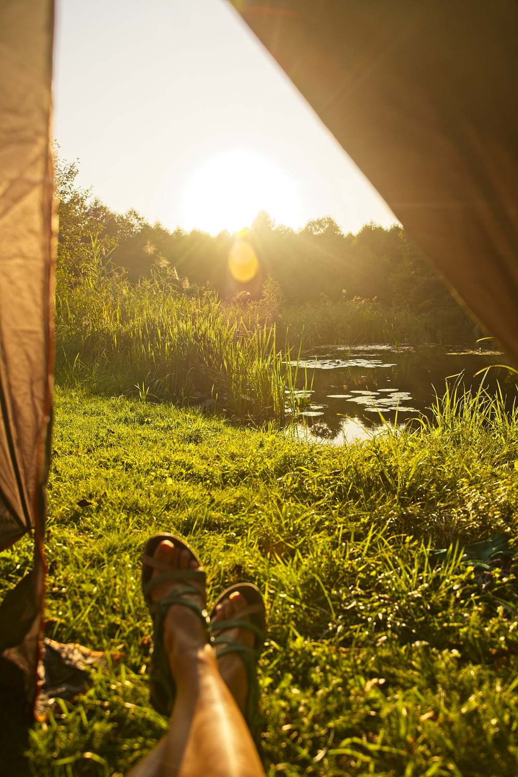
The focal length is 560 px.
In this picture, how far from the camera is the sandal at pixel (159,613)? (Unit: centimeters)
78.5 centimetres
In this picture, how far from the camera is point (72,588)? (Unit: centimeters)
90.4 centimetres
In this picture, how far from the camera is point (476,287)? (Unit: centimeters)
66.2 centimetres
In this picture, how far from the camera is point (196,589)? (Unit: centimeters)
82.3 centimetres
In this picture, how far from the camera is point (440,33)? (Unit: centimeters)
60.9 centimetres
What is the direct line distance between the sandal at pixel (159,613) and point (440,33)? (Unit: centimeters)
79.4 centimetres
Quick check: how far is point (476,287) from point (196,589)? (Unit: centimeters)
56.4 centimetres
